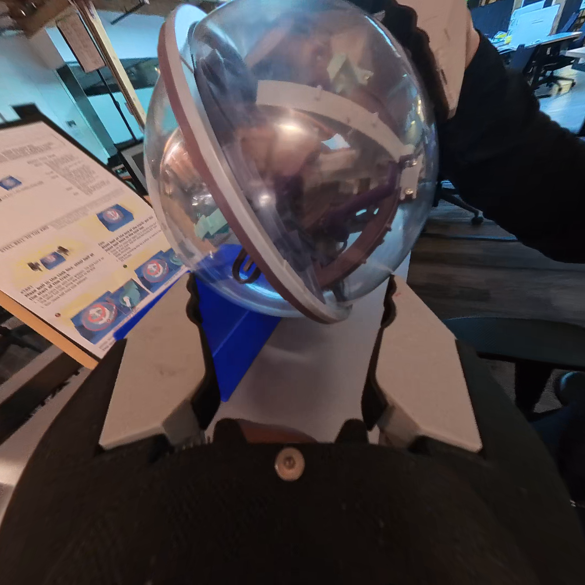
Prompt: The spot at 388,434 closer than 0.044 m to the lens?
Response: no

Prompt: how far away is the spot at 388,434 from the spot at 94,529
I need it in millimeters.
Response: 66 mm

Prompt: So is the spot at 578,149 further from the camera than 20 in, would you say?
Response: no

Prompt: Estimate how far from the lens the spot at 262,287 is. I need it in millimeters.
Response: 100 mm

